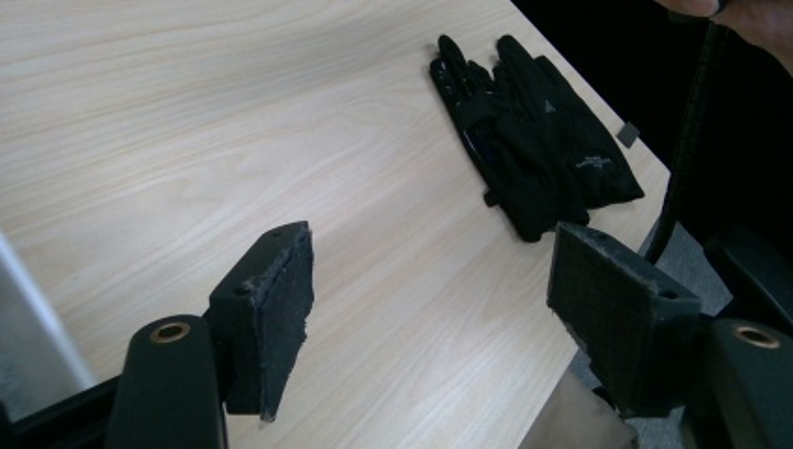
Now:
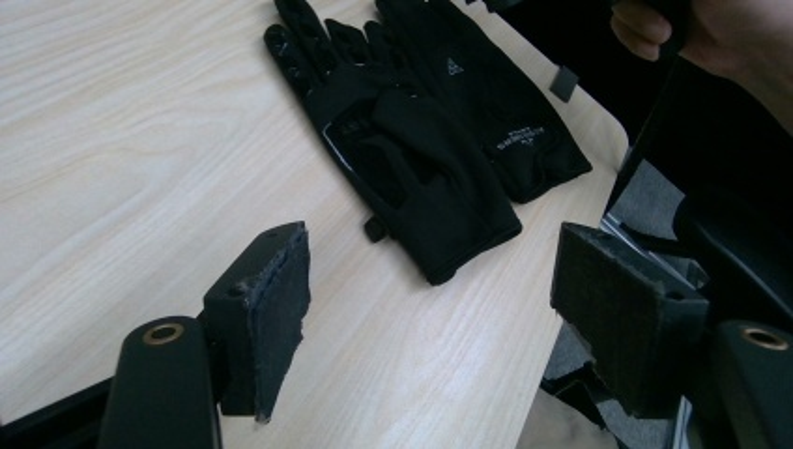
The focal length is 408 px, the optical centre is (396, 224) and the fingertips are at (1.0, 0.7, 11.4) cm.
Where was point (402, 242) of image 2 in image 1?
[506, 211]
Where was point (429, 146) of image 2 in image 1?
[530, 154]
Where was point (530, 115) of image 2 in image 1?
[601, 149]
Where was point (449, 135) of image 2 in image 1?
[544, 150]
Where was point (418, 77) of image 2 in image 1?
[525, 109]
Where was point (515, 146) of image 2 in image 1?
[589, 167]
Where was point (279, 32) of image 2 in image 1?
[440, 64]
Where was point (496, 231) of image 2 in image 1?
[572, 215]
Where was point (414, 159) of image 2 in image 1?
[519, 160]
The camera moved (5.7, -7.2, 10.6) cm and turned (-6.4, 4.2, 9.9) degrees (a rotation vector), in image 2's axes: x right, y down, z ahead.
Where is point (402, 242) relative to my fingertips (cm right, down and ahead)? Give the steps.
In image 1: (506, 211)
Lens distortion: small
Corrected for the turn = (506, 211) rotated by (6.4, -4.2, -9.9) degrees = (468, 150)
Shift in y = 150 - 242 = -92 px
Pixels from centre = 150 - 224 = -74 px
Depth = (focal length × move down - pixels from centre × move ahead) / shift = (408 × (-7.2) - (-74) × 10.6) / (-92) = (-2937.6 - (-784.4)) / (-92) = -2153.2 / (-92) = 23.4 cm
Right of the camera = (x - centre x) × depth / focal length = (402 - 396) × 23.4 / 408 = 0.3 cm
Down from the camera = (y - centre y) × depth / focal length = (242 - 224) × 23.4 / 408 = 1.0 cm
From the fingertips = (right, down, depth) - fingertips = (0.3, 1.0, 23.4) - (1.0, 0.7, 11.4) = (-0.7, 0.3, 12.0) cm
Between the fingers? no
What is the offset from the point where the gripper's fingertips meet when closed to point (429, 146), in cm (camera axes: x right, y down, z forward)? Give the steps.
In image 1: (530, 154)
Lens distortion: small
Corrected for the turn = (530, 154) rotated by (6.4, -4.2, -9.9) degrees = (483, 88)
Shift in y = 88 - 146 = -58 px
Pixels from centre = 88 - 224 = -136 px
Depth = (focal length × move down - pixels from centre × move ahead) / shift = (408 × (-7.2) - (-136) × 10.6) / (-58) = (-2937.6 - (-1441.6)) / (-58) = -1496 / (-58) = 25.8 cm
Right of the camera = (x - centre x) × depth / focal length = (429 - 396) × 25.8 / 408 = 2.1 cm
Down from the camera = (y - centre y) × depth / focal length = (146 - 224) × 25.8 / 408 = -4.9 cm
From the fingertips = (right, down, depth) - fingertips = (2.1, -4.9, 25.8) - (1.0, 0.7, 11.4) = (1.1, -5.6, 14.4) cm
Between the fingers? no
